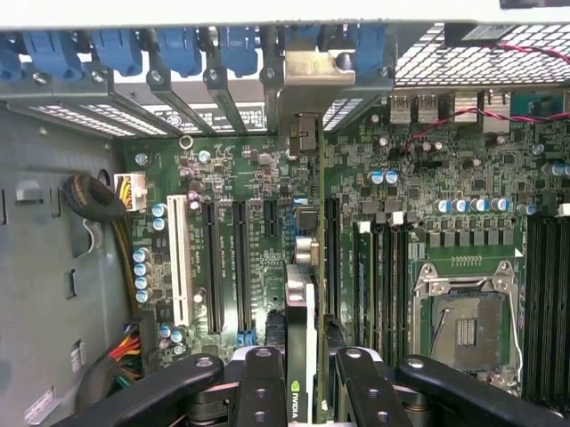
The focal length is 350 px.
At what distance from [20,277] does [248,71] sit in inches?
5.00

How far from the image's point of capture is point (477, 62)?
0.163 metres

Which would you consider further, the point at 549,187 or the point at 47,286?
the point at 549,187

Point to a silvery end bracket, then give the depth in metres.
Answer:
[310, 76], 0.117 metres

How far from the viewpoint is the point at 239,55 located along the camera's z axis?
0.115 metres

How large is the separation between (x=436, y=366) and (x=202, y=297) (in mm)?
174

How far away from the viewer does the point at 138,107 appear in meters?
0.154

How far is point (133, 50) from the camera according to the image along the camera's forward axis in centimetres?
11.4

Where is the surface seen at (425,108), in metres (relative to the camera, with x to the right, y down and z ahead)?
(0.090, -0.069, 0.222)

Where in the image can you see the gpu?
(301, 329)

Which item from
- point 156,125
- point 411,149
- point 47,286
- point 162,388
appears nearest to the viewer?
point 162,388

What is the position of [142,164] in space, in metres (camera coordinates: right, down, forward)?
(-0.095, -0.036, 0.234)

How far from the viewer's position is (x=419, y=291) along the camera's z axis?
9.72 inches

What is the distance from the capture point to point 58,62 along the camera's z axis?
0.370ft

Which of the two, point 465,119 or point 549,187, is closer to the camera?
point 465,119

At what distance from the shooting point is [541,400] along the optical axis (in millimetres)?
255

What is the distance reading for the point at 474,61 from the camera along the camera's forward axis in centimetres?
16.3

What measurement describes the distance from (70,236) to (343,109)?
0.154 m

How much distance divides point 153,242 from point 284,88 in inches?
6.13
